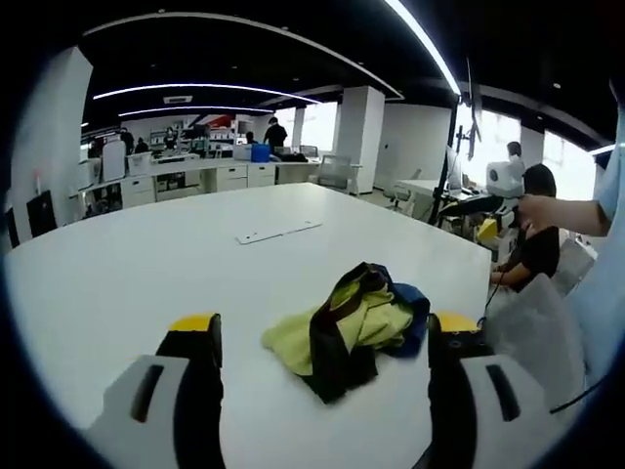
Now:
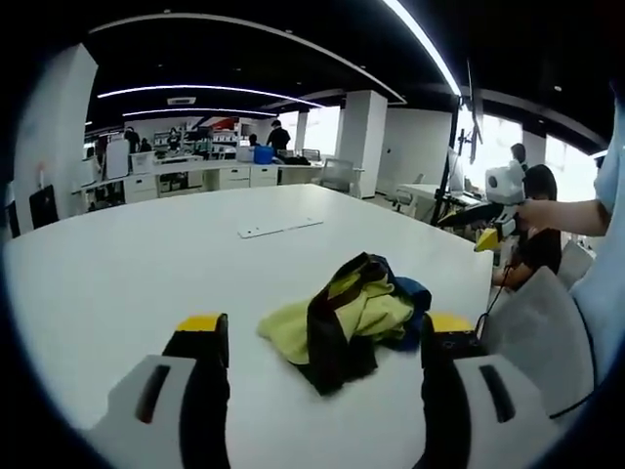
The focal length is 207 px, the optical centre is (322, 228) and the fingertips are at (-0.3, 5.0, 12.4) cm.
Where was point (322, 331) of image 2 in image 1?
[325, 343]
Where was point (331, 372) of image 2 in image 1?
[334, 382]
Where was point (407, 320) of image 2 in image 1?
[406, 328]
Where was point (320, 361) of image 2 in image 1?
[323, 371]
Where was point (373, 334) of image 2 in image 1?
[373, 344]
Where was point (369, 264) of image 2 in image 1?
[369, 273]
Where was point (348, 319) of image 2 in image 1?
[349, 331]
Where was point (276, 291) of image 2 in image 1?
[278, 300]
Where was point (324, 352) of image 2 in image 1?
[327, 363]
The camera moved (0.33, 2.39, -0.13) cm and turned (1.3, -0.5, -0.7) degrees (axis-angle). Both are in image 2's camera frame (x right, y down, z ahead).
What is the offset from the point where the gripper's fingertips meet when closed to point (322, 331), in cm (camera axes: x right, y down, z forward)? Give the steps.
Same point in image 1: (325, 343)
Lens distortion: too large to triangulate
Estimated depth: about 21.2 cm
Right of the camera: about 0.1 cm
Down from the camera: about 11.6 cm
Offset = (right, down, depth) - fingertips = (0.1, 11.6, 21.2) - (-0.3, 5.0, 12.4) = (0.4, 6.6, 8.8) cm
Between the fingers? no
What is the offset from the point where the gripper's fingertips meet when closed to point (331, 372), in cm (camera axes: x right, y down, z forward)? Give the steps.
Same point in image 1: (334, 382)
Lens distortion: too large to triangulate
Estimated depth: about 18.8 cm
Right of the camera: about 1.1 cm
Down from the camera: about 16.0 cm
Offset = (right, down, depth) - fingertips = (1.1, 16.0, 18.8) - (-0.3, 5.0, 12.4) = (1.4, 11.0, 6.4) cm
Between the fingers? no
